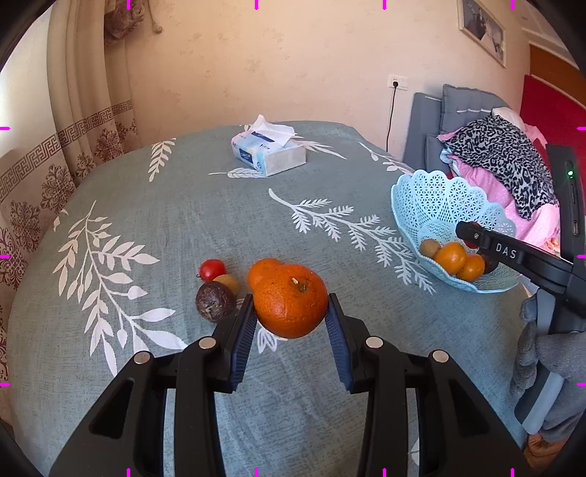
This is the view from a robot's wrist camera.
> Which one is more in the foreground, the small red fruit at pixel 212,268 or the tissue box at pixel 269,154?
The small red fruit.
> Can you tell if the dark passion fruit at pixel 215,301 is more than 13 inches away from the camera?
No.
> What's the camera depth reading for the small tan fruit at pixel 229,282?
8.0 inches.
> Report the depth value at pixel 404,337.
7.1 inches.
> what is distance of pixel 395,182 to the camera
14.7 inches.
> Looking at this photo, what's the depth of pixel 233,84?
34.4 inches.
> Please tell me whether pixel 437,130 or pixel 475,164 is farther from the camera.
Pixel 437,130.
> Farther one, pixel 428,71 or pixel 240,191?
Pixel 428,71.
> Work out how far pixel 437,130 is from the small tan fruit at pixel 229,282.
67.3 inches.
